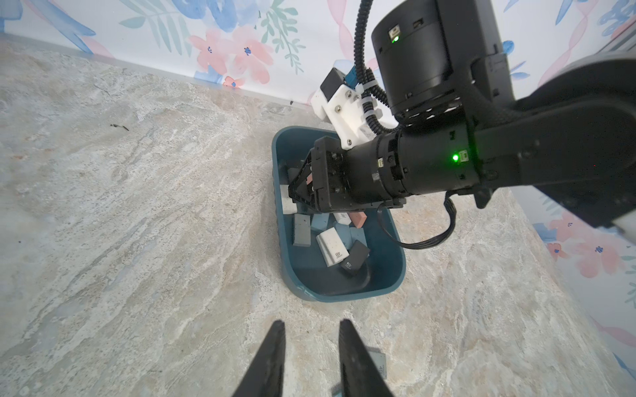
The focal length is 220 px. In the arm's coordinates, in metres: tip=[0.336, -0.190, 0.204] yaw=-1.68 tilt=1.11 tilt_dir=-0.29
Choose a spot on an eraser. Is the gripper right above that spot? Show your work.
Eraser: at (301, 219)
Spot straight below the gripper: (256, 352)
Gap right in the picture ~ 0.041 m
Gap up in the picture ~ 0.153 m
Picture right, in the arm's axes = (cos(yaw), sin(yaw)) = (cos(-1.68), sin(-1.68)) = (-0.109, -0.994)
Picture up, in the arm's axes = (-sin(yaw), cos(yaw)) = (0.994, -0.109)
Move = gap right * picture right + gap up * picture up = 0.041 * (-0.109, -0.994) + 0.153 * (0.994, -0.109) = (0.148, -0.057) m
Target = tip + move = (0.336, -0.190) + (0.148, -0.057) = (0.484, -0.247) m
Length of the move = sqrt(0.148**2 + (-0.057)**2) = 0.159 m
Lined up (within 0.02 m)? 0.159 >= 0.02, so no
